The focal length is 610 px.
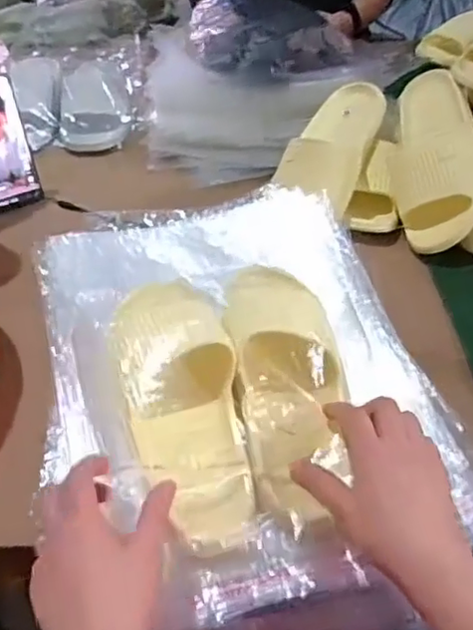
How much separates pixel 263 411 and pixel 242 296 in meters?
0.144

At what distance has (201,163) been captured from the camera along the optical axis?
0.840m

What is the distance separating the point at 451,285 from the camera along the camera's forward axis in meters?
0.722

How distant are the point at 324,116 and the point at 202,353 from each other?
1.406 feet

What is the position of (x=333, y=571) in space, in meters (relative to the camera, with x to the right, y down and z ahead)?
(0.073, 0.195, 0.481)

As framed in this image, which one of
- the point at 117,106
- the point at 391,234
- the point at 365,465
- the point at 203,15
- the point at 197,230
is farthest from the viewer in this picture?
the point at 203,15

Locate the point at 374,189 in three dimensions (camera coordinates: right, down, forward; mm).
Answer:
(174, -158, 766)

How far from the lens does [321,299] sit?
0.609 meters

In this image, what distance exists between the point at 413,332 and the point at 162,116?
466 millimetres

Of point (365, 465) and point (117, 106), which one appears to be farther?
point (117, 106)

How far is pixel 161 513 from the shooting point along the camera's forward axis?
42.9cm

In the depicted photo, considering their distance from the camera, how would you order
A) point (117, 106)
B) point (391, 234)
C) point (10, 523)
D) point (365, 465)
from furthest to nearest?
point (117, 106) > point (391, 234) > point (10, 523) > point (365, 465)

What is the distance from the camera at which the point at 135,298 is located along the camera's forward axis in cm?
60.1

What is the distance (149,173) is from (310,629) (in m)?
0.598

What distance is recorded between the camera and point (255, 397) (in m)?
0.519

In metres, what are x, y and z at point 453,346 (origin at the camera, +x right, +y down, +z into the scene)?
(0.231, 0.033, 0.661)

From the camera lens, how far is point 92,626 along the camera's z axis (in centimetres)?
37.0

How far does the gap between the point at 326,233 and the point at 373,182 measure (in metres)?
0.140

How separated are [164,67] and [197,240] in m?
0.318

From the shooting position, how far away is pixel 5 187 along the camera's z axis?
0.749 meters

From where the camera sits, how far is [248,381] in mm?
521

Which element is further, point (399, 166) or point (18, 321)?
point (399, 166)

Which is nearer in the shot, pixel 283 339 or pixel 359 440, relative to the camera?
pixel 359 440
